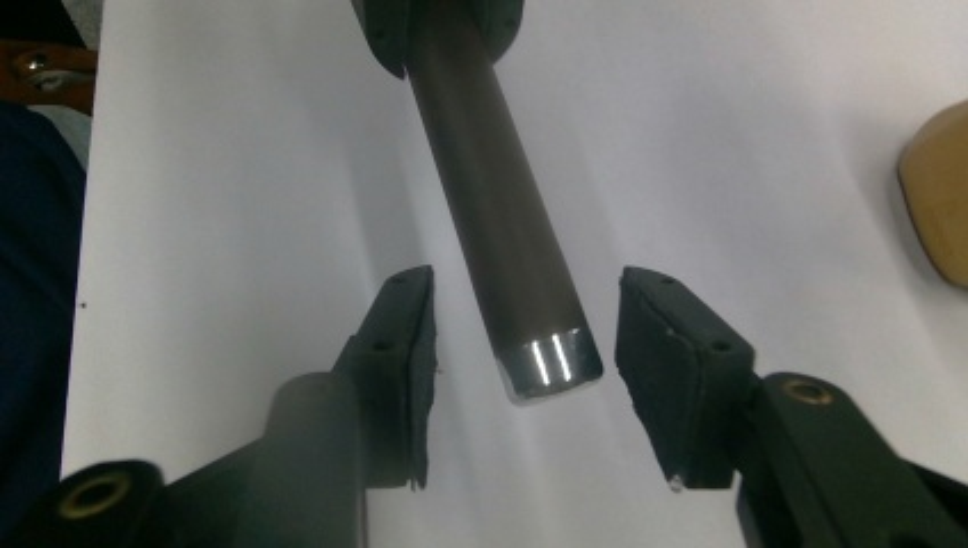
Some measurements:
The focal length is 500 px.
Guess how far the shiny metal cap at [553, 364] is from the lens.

That's 8.7 centimeters.

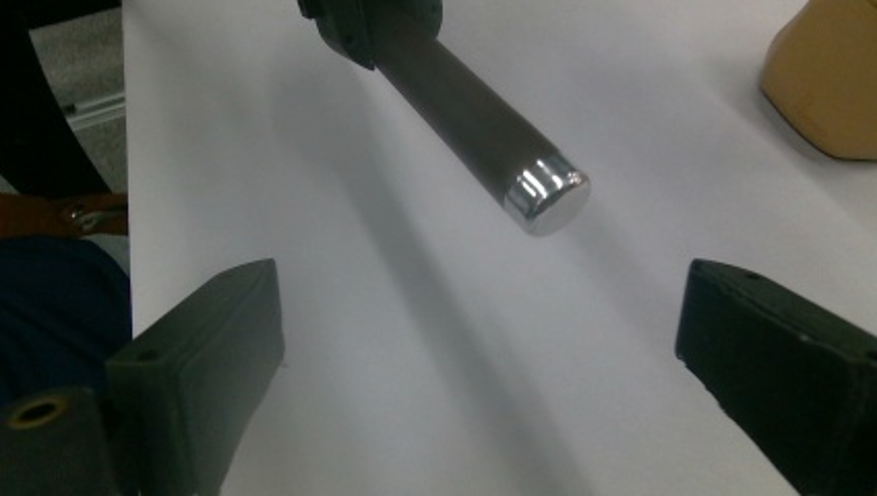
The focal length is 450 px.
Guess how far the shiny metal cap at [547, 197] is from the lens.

That's 9.7 centimeters.

